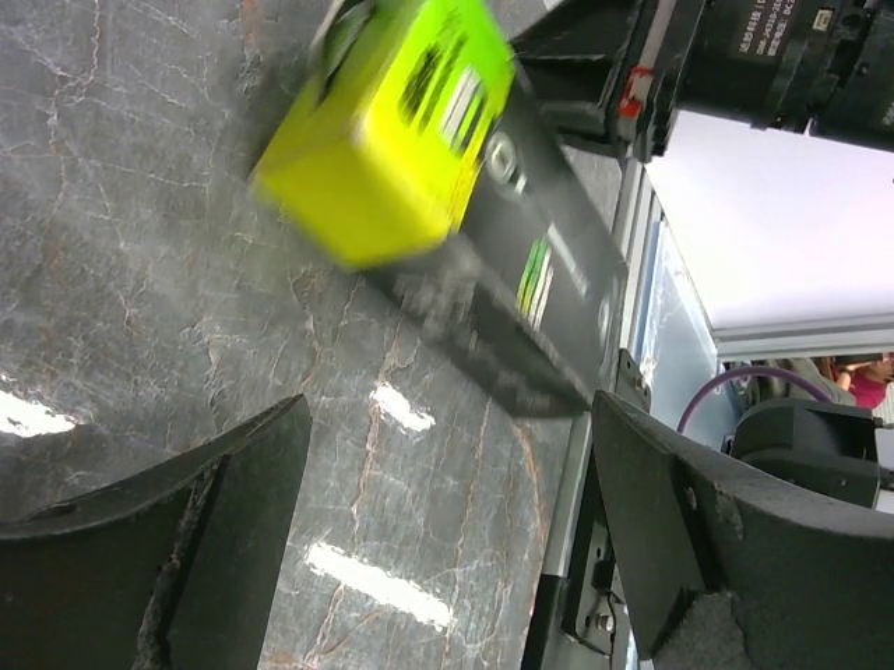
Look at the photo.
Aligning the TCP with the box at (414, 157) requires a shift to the left.
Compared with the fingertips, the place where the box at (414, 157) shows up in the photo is higher.
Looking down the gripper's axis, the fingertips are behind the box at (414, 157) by 2.5 inches.
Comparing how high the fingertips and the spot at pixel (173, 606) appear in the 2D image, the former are higher.
